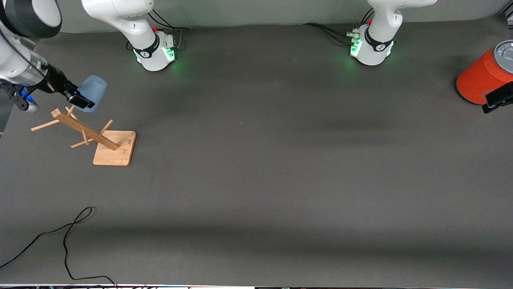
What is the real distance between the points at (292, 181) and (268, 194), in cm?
11.2
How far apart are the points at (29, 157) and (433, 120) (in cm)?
175.7
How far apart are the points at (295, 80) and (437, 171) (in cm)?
70.0
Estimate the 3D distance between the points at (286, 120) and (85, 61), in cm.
105.0
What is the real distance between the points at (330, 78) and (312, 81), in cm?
8.6
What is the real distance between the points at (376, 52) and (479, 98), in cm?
46.9
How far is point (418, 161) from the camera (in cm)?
105.8
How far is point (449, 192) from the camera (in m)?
1.008
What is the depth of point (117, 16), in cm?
97.1
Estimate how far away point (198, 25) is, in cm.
135.1
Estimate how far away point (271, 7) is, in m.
1.249
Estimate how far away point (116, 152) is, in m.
1.111
